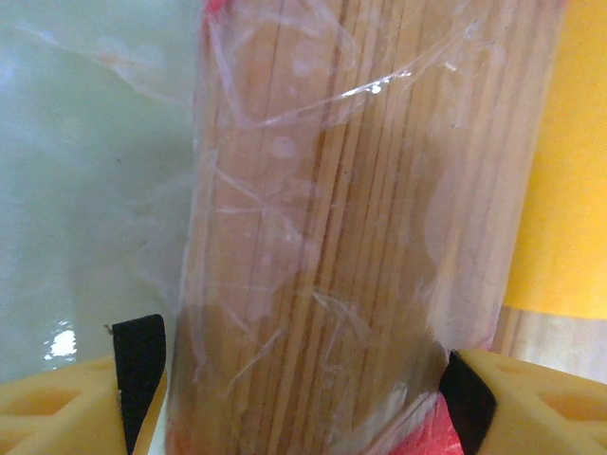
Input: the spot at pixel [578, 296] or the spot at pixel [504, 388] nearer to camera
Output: the spot at pixel [504, 388]
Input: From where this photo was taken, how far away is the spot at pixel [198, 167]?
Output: About 3.7 inches from the camera.
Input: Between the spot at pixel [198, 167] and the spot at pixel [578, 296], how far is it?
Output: It comes to 4.1 inches.
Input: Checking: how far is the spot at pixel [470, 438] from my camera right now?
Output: 3.2 inches or so.
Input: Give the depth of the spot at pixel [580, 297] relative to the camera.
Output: Its depth is about 3.7 inches.
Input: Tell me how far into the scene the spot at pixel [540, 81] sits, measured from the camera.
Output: It's about 3.6 inches away.
